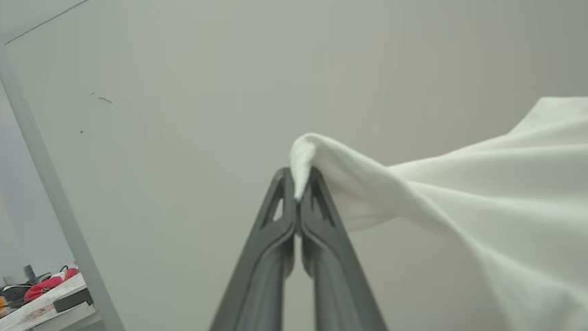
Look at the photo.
**What is the distance between the camera and the point at (33,20)?**
About 39.8 centimeters

**Estimate, in the real 3D scene, the distance from the point at (151,136) to the point at (238,155).**
About 10.9 centimeters

**how far away is the point at (145,120) from the camera in this shot**
About 39.6 centimeters

**Depth reading at the point at (378,94)?**
About 37.1 centimeters

